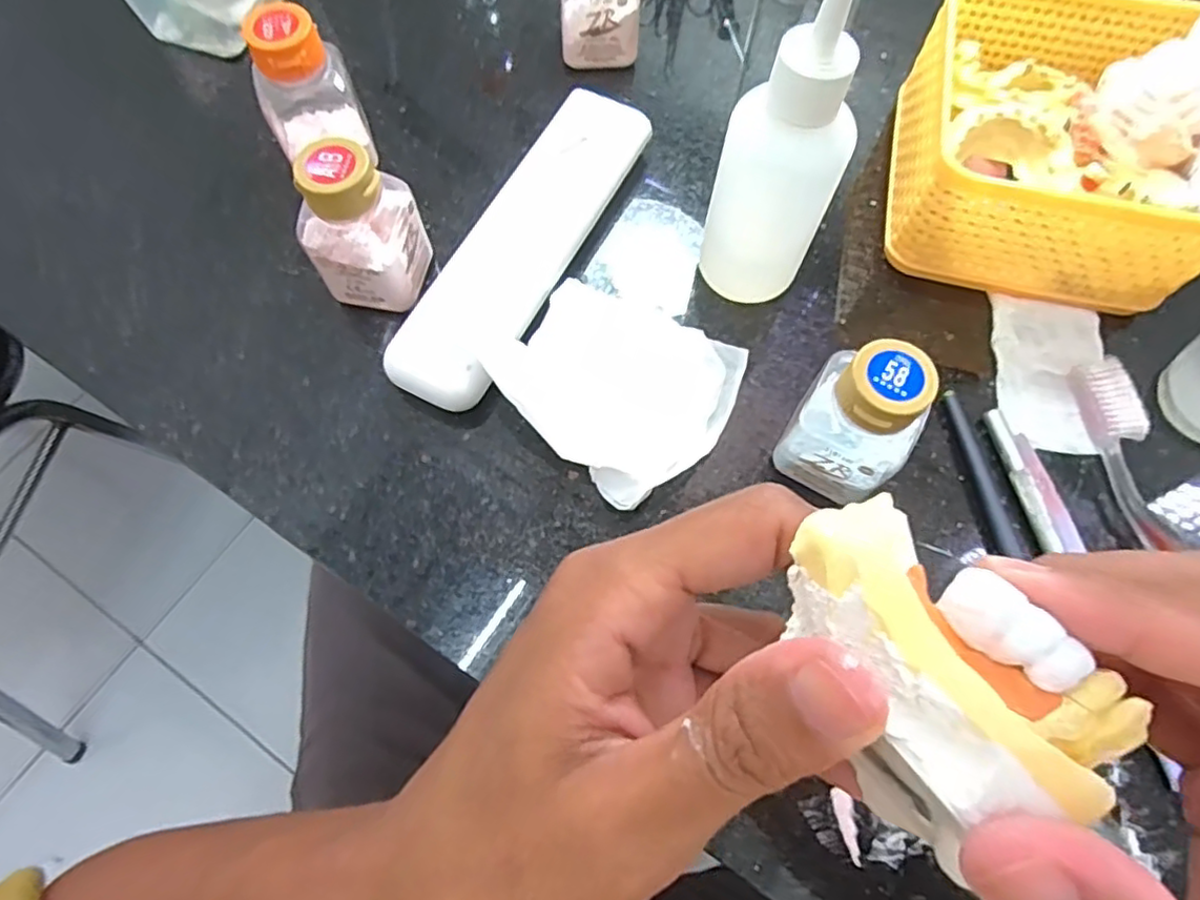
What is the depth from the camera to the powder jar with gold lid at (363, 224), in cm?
28.4
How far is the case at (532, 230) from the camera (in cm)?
31.2
